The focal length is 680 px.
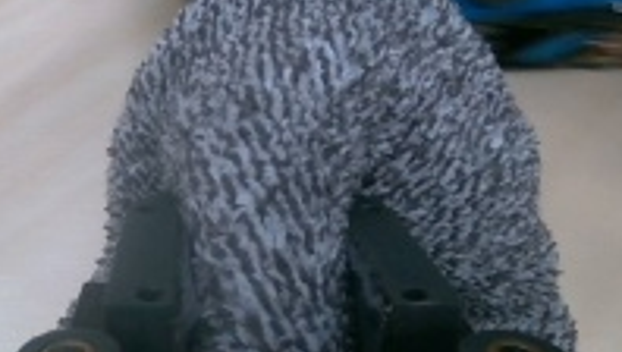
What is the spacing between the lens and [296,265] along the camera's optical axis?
7.9cm

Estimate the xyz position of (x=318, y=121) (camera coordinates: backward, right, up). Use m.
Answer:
(-0.087, 0.001, 0.007)

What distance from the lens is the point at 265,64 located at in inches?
3.53

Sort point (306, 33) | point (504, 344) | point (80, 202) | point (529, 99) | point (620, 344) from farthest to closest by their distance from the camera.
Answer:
point (529, 99), point (620, 344), point (80, 202), point (306, 33), point (504, 344)

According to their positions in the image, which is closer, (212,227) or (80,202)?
(212,227)

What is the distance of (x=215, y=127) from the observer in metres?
0.085

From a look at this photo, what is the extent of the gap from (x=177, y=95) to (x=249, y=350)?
1.39 inches

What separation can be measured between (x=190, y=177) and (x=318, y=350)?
0.026 m

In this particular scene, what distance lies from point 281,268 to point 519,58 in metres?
0.135

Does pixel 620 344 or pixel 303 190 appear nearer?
pixel 303 190

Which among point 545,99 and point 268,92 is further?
point 545,99

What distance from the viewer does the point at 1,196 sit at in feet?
0.488

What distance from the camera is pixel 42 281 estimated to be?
5.67 inches

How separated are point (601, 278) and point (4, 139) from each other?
0.150m

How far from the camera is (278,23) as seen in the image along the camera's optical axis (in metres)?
0.094

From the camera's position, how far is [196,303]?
0.077 meters

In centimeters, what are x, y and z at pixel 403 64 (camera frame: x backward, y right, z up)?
(-9.4, 1.2, 1.5)

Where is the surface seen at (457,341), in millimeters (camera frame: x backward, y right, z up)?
(-73, 14, -17)

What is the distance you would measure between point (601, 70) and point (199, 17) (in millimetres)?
147

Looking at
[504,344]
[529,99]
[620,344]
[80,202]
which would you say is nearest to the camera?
[504,344]

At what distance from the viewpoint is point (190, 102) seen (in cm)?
8.8

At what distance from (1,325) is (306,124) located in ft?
0.303

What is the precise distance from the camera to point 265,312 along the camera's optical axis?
0.249 ft
